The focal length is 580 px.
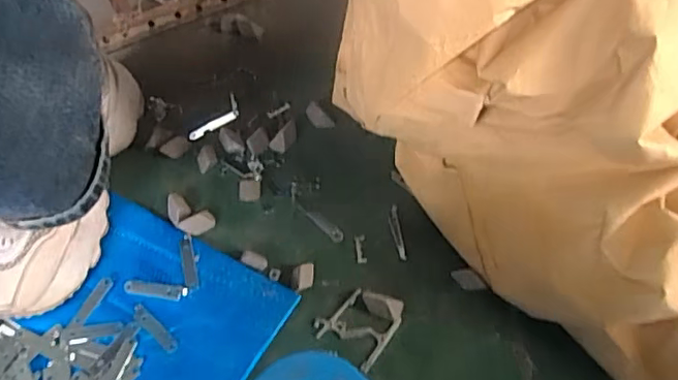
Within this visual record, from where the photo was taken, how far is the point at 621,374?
0.422 m

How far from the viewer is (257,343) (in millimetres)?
437

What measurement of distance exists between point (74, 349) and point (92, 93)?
0.668 feet

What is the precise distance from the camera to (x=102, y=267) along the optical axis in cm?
49.4

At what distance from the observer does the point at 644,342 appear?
41.7 cm

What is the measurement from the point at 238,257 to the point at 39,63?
0.731ft

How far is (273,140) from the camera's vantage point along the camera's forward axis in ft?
1.859

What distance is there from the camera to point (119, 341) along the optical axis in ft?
1.510

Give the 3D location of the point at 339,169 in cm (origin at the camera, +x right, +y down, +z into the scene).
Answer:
(0.1, -2.0, 55.7)

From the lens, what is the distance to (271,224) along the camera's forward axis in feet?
1.714

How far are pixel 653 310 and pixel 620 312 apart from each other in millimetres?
21

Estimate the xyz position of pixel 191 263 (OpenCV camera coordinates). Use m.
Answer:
(-0.126, 0.063, 0.493)

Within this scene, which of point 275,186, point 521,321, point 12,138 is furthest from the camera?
point 275,186

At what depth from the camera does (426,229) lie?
0.511m

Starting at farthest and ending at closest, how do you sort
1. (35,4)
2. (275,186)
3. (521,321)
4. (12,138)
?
(275,186) > (521,321) > (12,138) > (35,4)

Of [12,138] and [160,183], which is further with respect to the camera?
[160,183]

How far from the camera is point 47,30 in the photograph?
336 mm

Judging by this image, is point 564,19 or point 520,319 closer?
point 564,19

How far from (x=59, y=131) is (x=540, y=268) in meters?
0.360

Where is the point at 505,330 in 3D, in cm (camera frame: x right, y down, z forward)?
(13.4, 11.4, 46.3)

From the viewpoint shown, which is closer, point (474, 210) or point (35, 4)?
point (35, 4)

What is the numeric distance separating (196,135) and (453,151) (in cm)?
25.9

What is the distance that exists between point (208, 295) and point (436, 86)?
249mm
